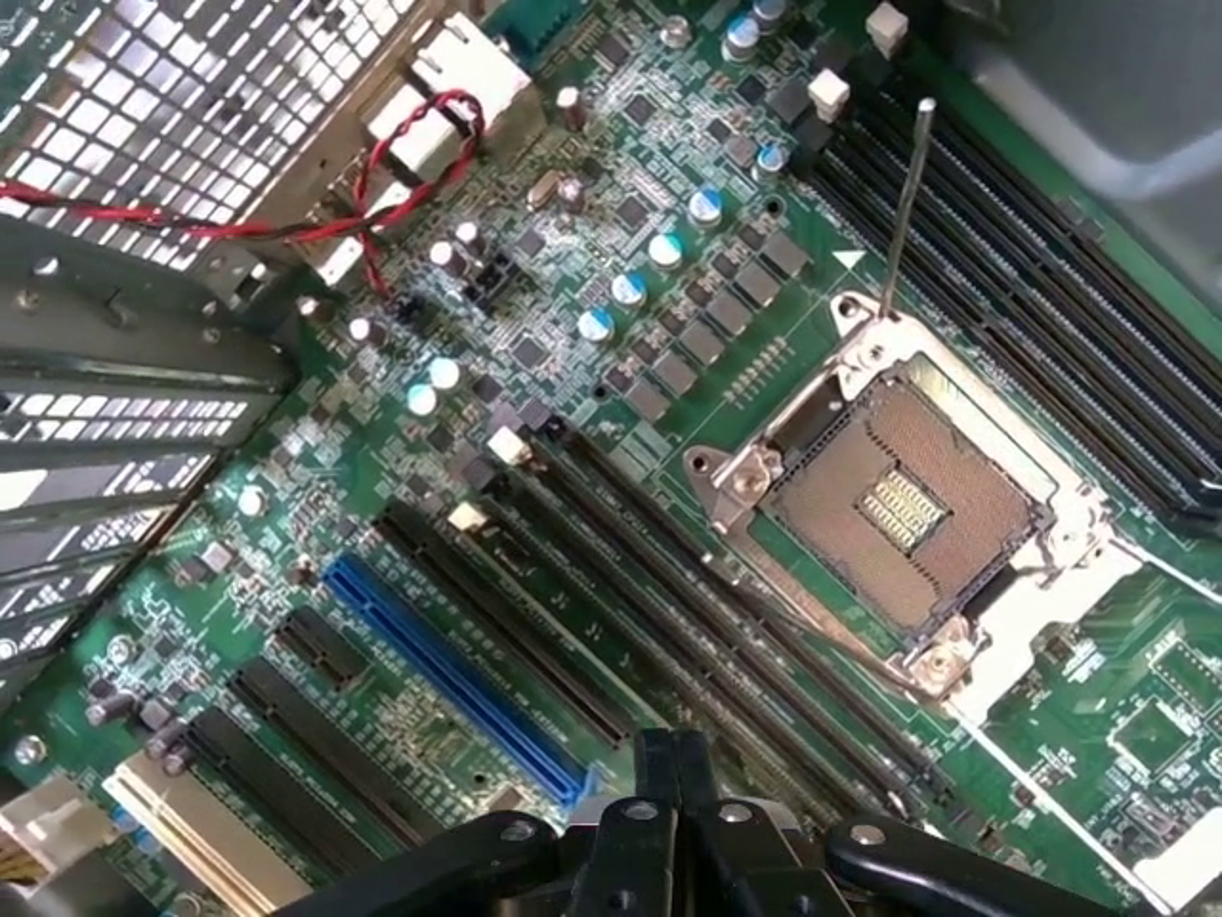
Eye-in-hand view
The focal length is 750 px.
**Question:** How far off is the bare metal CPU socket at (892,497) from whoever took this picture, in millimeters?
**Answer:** From where the picture was taken, the bare metal CPU socket at (892,497) is about 200 mm away.

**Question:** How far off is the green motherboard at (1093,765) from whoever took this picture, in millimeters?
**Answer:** From where the picture was taken, the green motherboard at (1093,765) is about 202 mm away.

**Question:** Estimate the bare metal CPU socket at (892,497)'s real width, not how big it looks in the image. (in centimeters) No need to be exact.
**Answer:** For the bare metal CPU socket at (892,497), the width is 6 cm.

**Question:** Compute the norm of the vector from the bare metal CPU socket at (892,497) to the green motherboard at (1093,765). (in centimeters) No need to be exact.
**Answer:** Between the bare metal CPU socket at (892,497) and the green motherboard at (1093,765), the distance is 9 cm.

